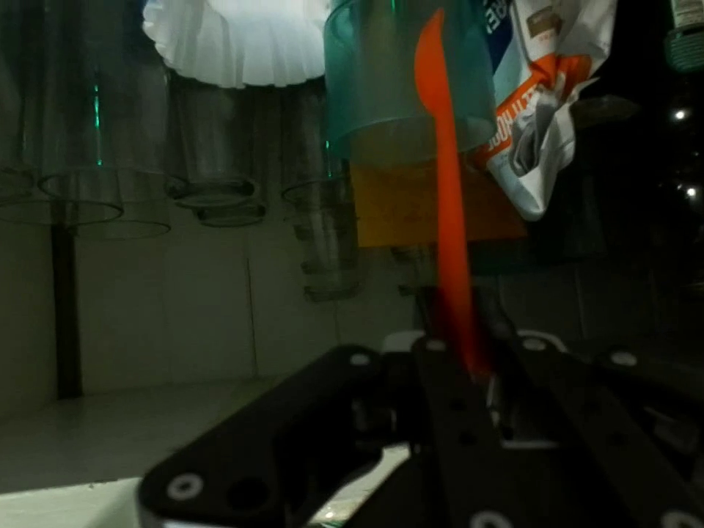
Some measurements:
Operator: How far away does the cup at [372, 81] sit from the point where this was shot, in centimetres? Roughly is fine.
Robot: 24
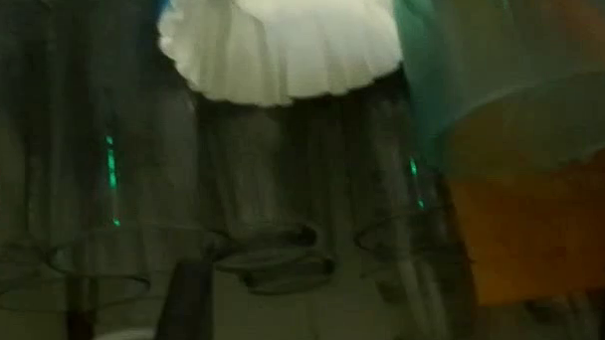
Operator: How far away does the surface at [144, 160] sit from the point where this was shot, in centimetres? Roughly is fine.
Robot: 33
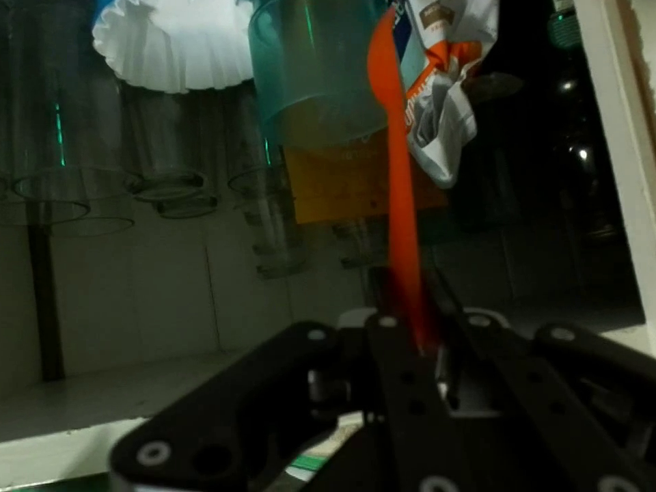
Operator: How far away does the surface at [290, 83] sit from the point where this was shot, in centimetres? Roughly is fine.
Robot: 26
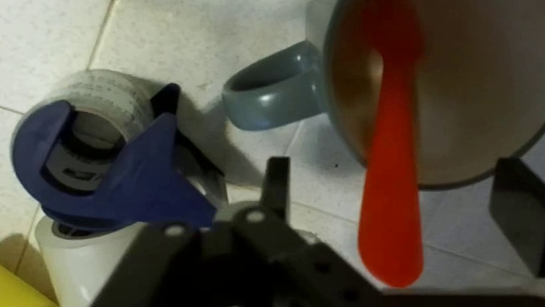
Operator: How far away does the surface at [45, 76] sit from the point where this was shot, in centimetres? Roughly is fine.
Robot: 24
